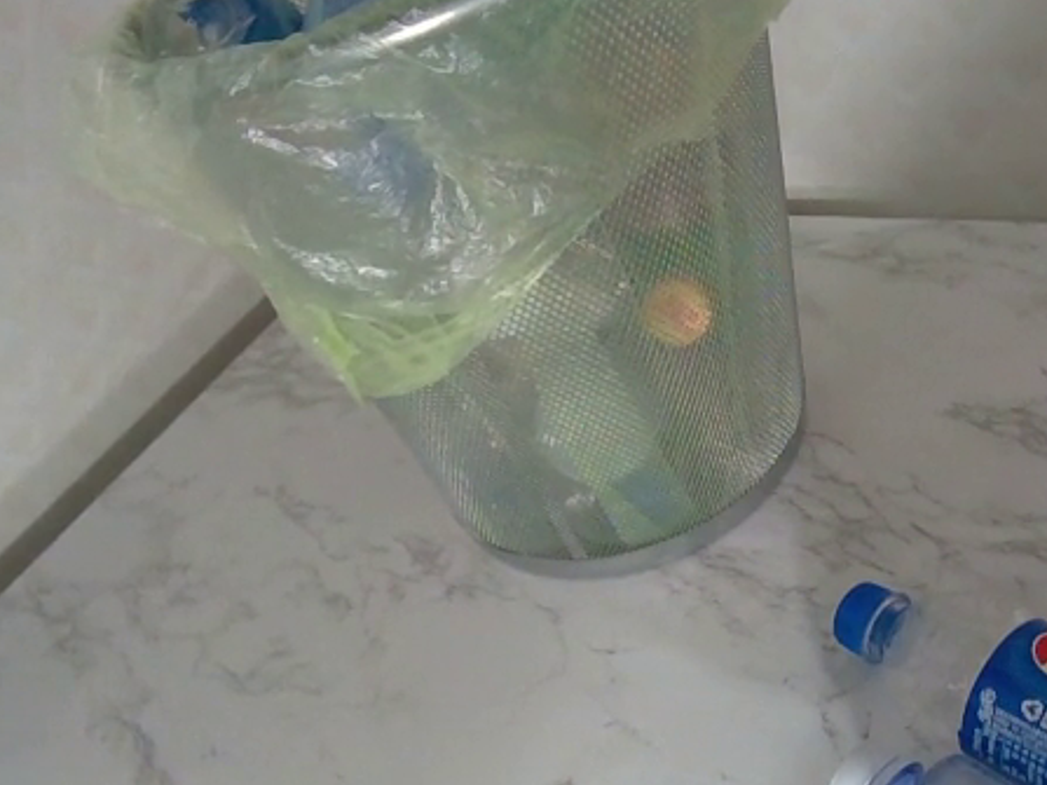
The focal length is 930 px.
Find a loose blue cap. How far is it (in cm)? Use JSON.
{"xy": [870, 619], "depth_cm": 37.3}
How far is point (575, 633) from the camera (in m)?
0.455
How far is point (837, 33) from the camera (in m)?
0.552
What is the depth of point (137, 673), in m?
0.537
